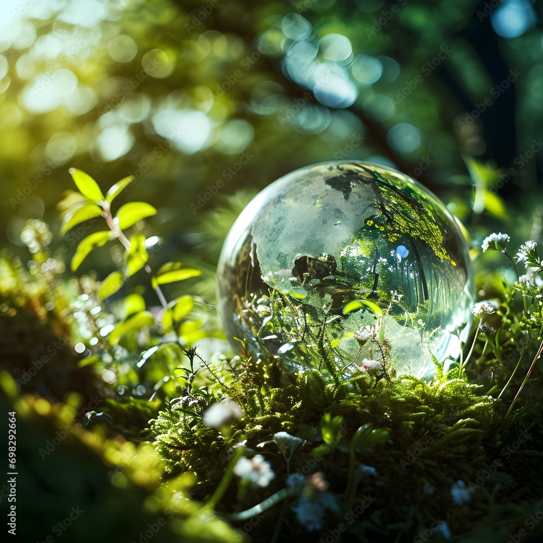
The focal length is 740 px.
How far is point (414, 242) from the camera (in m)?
0.225
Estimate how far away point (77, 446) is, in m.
0.177
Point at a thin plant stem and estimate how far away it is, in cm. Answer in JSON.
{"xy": [128, 246], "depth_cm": 26.3}
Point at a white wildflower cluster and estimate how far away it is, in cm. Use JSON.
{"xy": [315, 505], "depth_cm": 18.0}
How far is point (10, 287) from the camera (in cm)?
27.9
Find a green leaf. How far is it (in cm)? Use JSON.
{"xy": [131, 326], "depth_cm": 25.9}
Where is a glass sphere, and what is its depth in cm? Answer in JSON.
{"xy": [347, 273], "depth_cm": 22.1}
